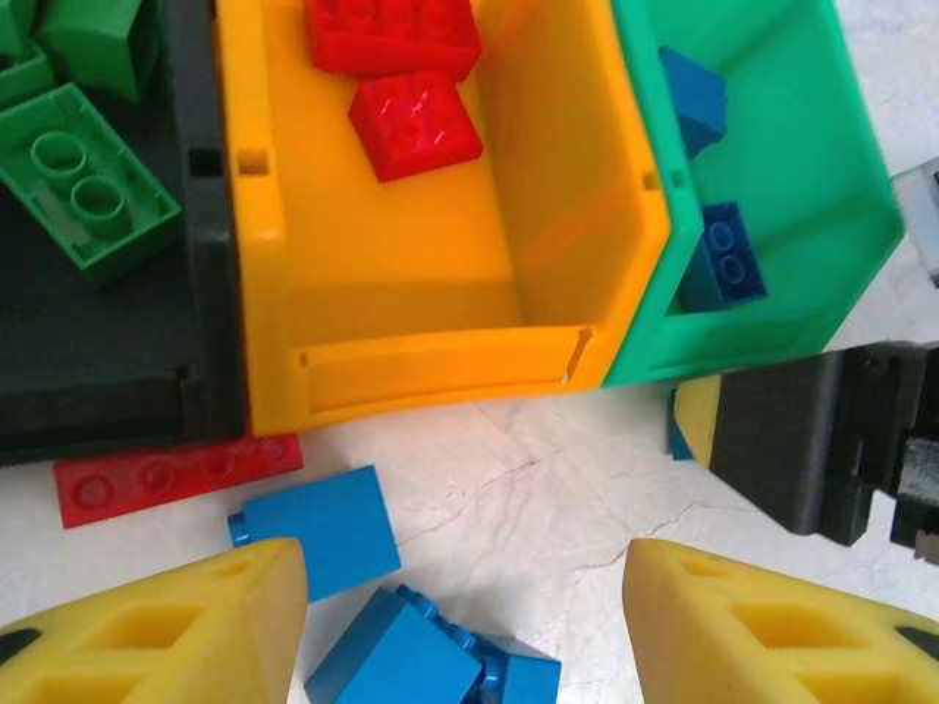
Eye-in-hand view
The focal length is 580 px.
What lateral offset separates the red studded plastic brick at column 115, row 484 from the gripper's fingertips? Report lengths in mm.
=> 96 millimetres left
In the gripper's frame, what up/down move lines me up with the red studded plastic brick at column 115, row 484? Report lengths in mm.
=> 29 millimetres down
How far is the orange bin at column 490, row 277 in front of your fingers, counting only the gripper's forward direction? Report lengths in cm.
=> About 15.6 centimetres
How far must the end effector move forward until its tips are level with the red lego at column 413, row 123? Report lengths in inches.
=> About 6.5 inches
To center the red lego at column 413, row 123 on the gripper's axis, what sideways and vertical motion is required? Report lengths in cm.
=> 1.8 centimetres left and 5.5 centimetres up
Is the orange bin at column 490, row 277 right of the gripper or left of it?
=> Right
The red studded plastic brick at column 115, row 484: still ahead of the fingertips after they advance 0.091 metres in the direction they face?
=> No
